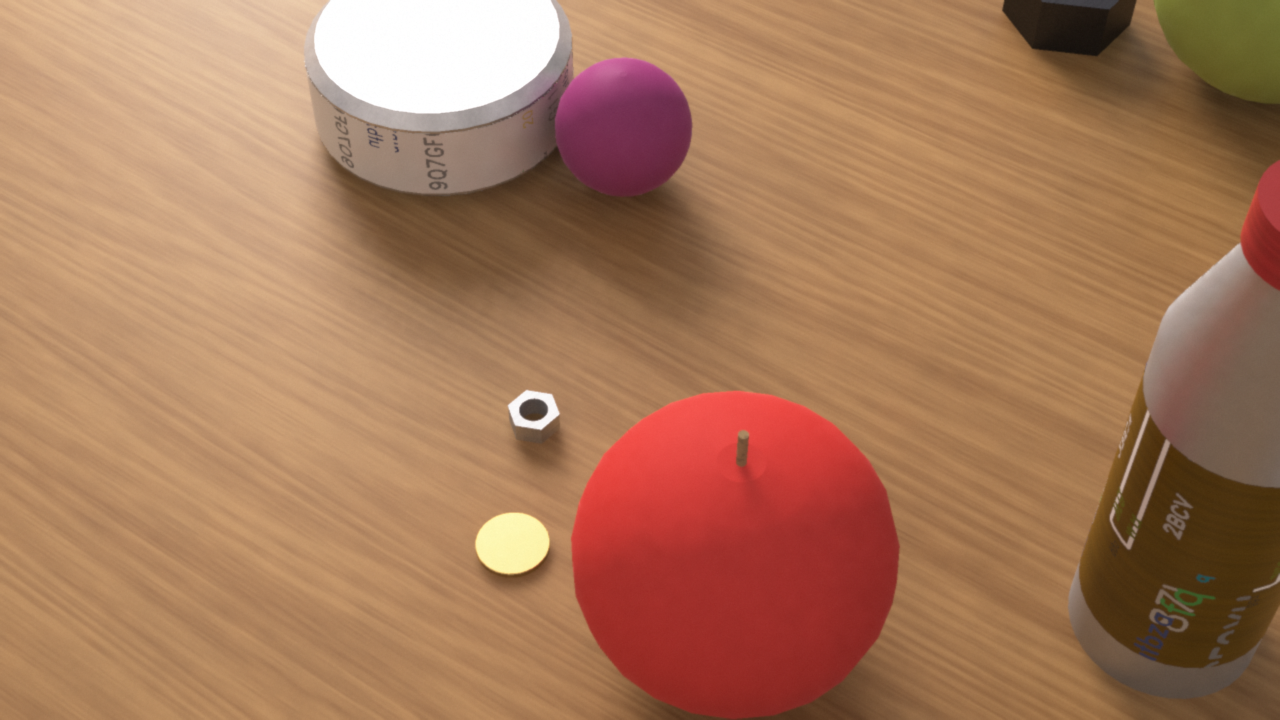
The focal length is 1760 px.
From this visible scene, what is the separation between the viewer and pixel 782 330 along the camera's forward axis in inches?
20.54

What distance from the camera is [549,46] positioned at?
1.811 ft

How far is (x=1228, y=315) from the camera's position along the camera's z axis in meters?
0.360

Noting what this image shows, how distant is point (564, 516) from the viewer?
47.8 cm

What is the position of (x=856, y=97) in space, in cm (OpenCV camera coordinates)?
(7.3, -8.8, 59.0)

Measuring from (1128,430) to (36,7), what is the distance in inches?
16.31

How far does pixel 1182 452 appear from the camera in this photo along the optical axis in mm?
380

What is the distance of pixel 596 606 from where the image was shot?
407mm

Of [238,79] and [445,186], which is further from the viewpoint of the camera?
[238,79]

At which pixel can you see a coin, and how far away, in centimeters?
(512, 545), 46.9 centimeters

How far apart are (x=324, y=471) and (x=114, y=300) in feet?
0.312

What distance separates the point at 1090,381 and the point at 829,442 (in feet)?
0.434

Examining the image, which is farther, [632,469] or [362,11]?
[362,11]

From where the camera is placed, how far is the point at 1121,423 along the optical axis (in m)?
0.499

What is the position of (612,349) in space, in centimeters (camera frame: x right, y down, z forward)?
(-0.8, -0.3, 51.7)

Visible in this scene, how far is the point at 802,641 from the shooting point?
0.393 meters

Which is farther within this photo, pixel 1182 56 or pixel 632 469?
pixel 1182 56

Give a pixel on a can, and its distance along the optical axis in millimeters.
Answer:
(438,89), 539 millimeters

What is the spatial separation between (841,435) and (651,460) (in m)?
0.048
